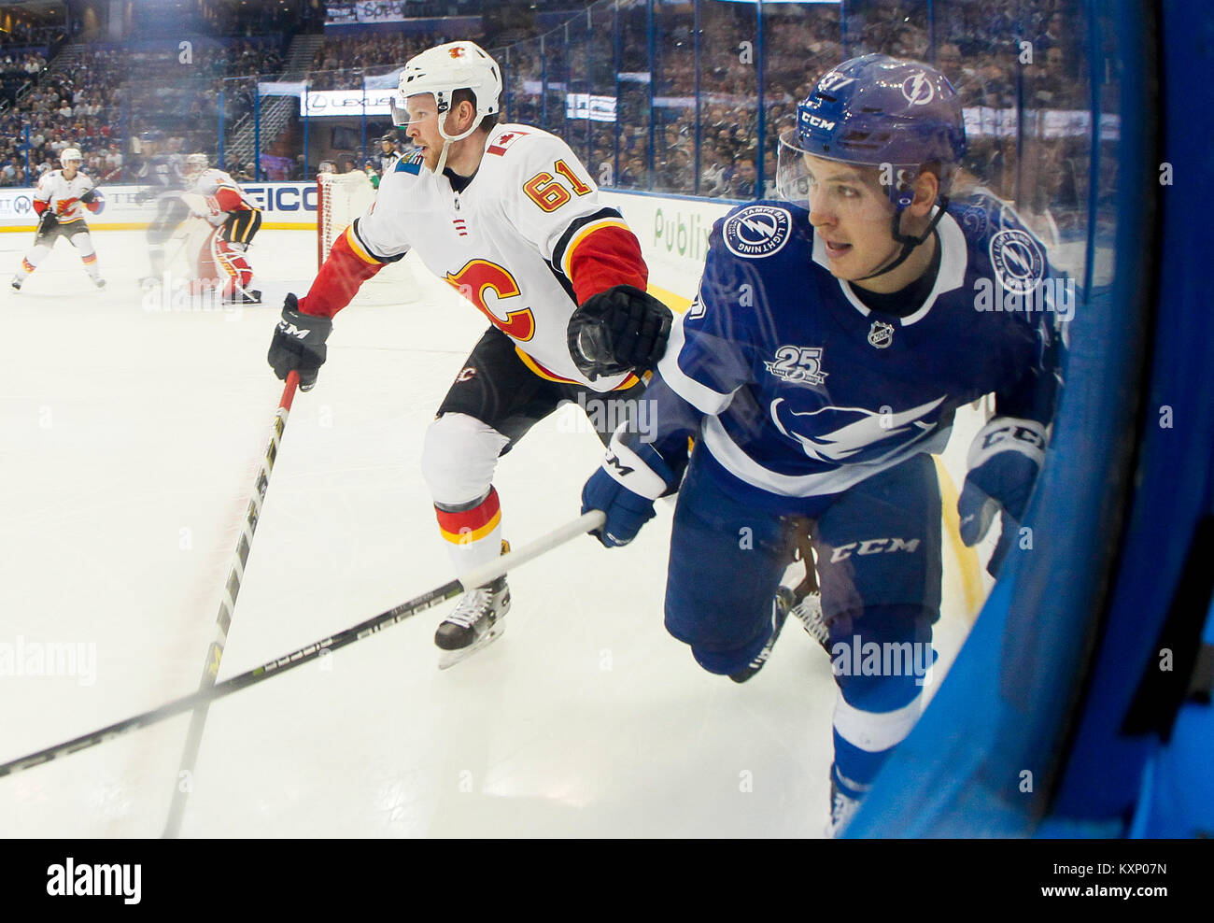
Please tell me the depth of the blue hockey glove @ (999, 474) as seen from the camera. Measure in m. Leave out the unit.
2.212
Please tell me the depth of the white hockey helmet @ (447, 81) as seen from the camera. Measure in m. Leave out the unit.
3.124
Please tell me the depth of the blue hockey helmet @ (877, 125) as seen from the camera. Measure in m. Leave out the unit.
2.220
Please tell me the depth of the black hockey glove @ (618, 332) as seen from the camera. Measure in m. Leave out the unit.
2.721
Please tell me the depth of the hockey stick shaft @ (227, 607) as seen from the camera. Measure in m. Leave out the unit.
3.225
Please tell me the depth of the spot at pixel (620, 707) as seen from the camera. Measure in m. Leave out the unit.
3.160
